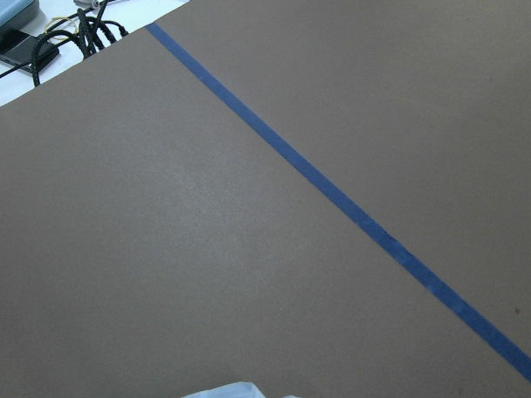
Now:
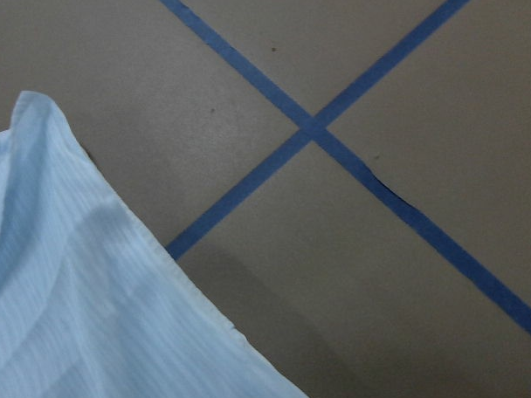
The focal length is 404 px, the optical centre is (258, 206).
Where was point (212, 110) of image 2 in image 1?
[458, 387]
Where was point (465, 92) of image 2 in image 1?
out of view
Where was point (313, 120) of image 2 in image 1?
out of view
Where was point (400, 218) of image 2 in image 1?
out of view
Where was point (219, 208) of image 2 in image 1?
out of view
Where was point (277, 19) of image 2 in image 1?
[506, 266]
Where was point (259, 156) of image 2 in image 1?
out of view
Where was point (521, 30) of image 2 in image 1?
out of view
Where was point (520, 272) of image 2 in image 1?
out of view
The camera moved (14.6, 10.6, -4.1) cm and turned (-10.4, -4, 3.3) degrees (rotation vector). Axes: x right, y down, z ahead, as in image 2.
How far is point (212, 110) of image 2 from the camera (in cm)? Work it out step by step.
Same point in image 1: (458, 387)
Lens distortion: small
Without the rotation = (458, 387) rotated by (10.4, 4, -3.3) degrees = (489, 298)
Shift in x = 489 - 212 = 277 px
Pixels from centre = 489 - 258 = 231 px
Depth = (focal length · move right - pixels from centre · move ahead) / shift = (404 · 14.6 - 231 · (-4.1)) / 277 = (5898.4 - (-947.1)) / 277 = 6845.5 / 277 = 24.7 cm
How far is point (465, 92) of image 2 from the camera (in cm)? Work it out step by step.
Same point in image 1: out of view, so can't triangulate
Depth ≈ 22.5 cm
